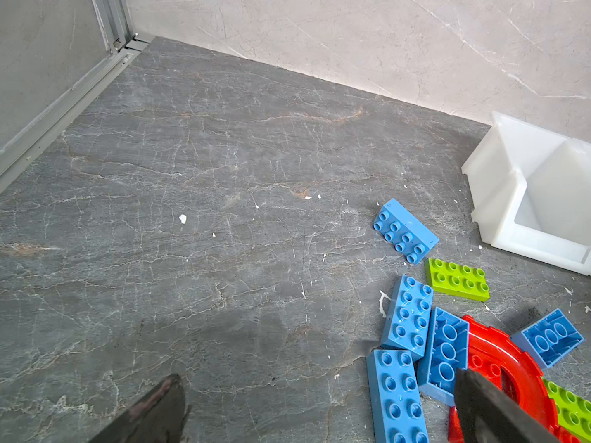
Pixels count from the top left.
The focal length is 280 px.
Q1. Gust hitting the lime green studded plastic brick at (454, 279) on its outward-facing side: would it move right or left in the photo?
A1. left

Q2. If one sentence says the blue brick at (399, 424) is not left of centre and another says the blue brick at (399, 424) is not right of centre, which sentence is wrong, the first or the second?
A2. the second

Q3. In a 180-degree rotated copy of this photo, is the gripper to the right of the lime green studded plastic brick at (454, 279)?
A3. yes

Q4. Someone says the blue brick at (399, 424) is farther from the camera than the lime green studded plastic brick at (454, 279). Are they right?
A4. no

